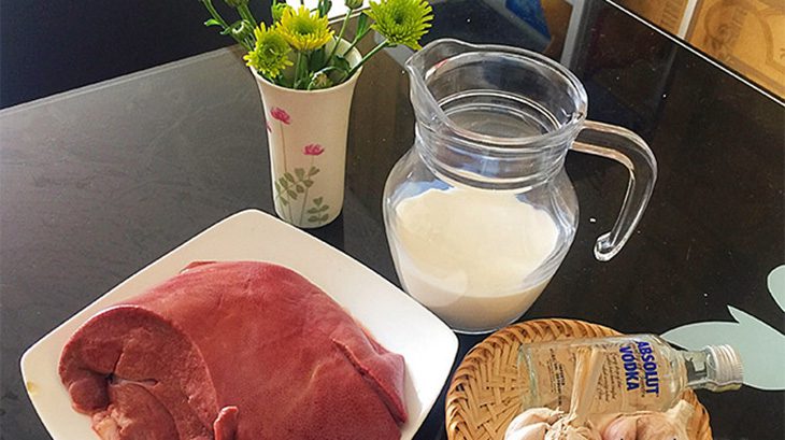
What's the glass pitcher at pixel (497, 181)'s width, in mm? From the image, the width of the glass pitcher at pixel (497, 181) is estimated at 130 millimetres.
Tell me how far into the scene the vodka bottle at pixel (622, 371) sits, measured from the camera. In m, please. Seen from the camera, the vodka bottle at pixel (622, 371) lies at a depth of 0.598 metres.
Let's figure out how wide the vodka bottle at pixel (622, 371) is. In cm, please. For the vodka bottle at pixel (622, 371), the width is 3.6 centimetres.
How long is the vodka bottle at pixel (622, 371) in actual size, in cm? The physical length of the vodka bottle at pixel (622, 371) comes to roughly 10.9 centimetres.
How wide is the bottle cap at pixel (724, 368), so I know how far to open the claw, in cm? Width-wise, the bottle cap at pixel (724, 368) comes in at 2.2 centimetres.
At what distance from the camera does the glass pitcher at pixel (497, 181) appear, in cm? The camera is separated from the glass pitcher at pixel (497, 181) by 62.0 centimetres.
